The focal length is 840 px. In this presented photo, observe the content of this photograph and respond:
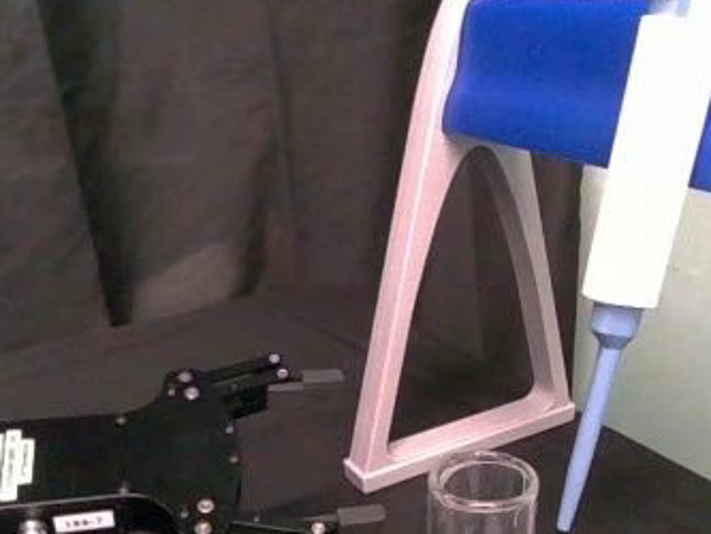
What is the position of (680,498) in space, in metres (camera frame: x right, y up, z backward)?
(0.192, -0.137, -0.477)

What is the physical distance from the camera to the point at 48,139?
684 millimetres

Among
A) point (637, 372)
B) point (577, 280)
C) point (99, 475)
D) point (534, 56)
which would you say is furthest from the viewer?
point (577, 280)

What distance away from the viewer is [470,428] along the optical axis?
0.564 meters

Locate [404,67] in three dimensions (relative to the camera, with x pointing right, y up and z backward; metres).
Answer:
(0.046, 0.182, -0.795)

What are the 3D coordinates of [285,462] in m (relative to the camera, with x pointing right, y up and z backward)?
(-0.045, -0.125, -0.531)

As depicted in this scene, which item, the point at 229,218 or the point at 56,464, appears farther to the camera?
the point at 229,218

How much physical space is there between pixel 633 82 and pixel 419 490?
289 mm

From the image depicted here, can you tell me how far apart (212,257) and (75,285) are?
0.124 meters

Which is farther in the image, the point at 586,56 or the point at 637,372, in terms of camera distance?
the point at 637,372

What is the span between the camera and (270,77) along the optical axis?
76.0 cm

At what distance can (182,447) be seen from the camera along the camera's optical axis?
327mm

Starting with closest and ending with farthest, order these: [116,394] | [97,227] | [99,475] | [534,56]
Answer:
[99,475]
[534,56]
[116,394]
[97,227]

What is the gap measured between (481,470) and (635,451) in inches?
16.88

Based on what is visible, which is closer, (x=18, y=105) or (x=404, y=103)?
(x=18, y=105)

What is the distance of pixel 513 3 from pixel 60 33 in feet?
1.326

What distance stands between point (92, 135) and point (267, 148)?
15.1 cm

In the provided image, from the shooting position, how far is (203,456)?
32.4 cm

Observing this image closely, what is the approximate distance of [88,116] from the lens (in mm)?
704

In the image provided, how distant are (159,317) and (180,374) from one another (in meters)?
0.432

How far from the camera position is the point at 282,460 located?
1.750ft

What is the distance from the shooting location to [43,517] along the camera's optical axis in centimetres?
30.2

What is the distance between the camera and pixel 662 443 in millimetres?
897
